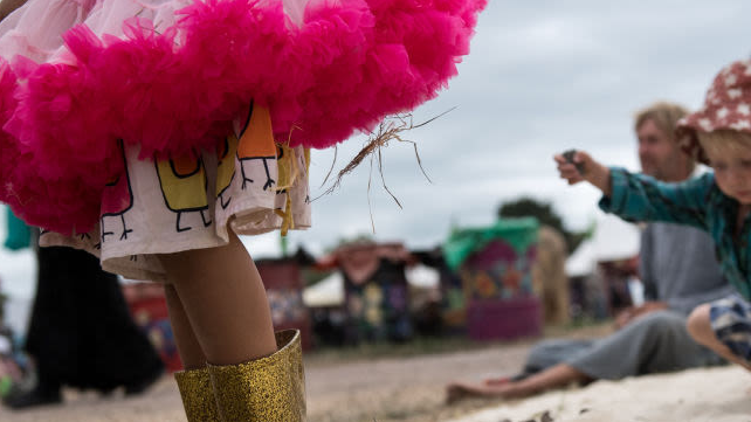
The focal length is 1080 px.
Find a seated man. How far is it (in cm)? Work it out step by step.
Position in the image: (660, 309)
Edge pixels: (580, 382), (686, 112)
Apparent size = √((686 − 580)² + (382 − 112)²) = 290 px
Actual size ≈ 76.7 cm
Distance from the camera = focal length × actual size / apparent size = 1080 × 76.7 / 290 = 285.6 cm
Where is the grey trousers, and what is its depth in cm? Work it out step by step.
Position in the image: (625, 351)
Edge pixels: (524, 362), (718, 358)
Apparent size = √((718 − 524)² + (362 − 358)²) = 194 px
Actual size ≈ 51.1 cm
Distance from the camera = focal length × actual size / apparent size = 1080 × 51.1 / 194 = 284.5 cm
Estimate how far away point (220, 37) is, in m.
1.262
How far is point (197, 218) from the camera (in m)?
1.337
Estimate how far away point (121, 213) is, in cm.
134.6
